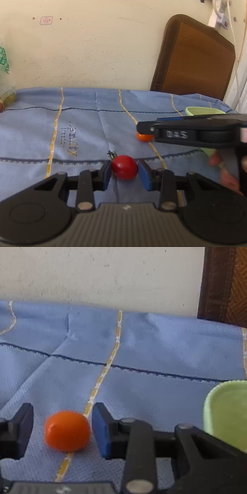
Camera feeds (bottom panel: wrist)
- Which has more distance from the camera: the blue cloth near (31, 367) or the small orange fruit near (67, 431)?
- The blue cloth
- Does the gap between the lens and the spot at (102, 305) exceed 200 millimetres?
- Yes
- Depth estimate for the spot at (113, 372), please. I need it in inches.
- About 11 inches
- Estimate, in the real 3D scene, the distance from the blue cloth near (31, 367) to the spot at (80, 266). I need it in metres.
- About 0.16 metres
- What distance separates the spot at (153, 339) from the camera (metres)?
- About 0.32 metres
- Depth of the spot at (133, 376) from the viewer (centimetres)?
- About 27 centimetres
